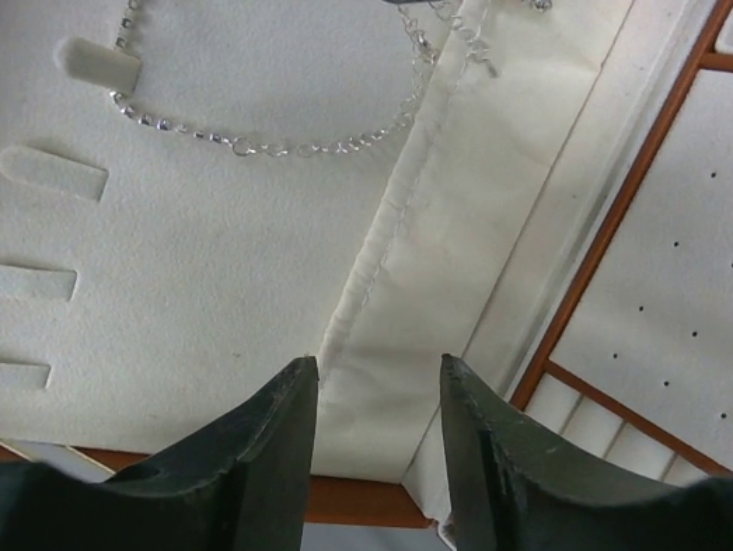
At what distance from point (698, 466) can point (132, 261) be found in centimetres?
14.6

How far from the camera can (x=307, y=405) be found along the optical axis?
0.13 metres

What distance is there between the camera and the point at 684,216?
14.0 cm

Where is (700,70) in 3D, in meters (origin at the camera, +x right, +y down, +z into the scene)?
(0.087, -0.054, 0.143)

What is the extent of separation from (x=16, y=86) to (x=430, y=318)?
0.12m

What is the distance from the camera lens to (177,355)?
0.15m

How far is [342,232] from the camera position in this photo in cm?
15.4

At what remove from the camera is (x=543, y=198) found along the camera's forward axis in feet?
0.56

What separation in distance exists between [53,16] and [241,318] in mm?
80

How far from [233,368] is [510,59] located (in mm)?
115

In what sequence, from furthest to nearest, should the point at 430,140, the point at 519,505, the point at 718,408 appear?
the point at 430,140 > the point at 718,408 > the point at 519,505

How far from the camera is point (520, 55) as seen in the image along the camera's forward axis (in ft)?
0.50

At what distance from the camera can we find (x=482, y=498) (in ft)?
0.27

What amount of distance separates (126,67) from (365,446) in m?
0.13

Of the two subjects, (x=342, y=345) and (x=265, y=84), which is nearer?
(x=265, y=84)

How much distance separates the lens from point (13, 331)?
12.9 centimetres

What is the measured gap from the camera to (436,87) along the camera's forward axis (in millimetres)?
147

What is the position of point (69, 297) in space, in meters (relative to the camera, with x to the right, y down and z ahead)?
(-0.072, 0.005, 0.132)

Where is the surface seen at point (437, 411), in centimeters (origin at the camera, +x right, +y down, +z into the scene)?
(2.5, 4.7, 18.7)

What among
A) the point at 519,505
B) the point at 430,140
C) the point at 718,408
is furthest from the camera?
the point at 430,140

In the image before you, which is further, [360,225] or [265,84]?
[360,225]

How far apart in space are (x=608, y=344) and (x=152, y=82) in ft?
0.43

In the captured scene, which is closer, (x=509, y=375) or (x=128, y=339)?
(x=128, y=339)
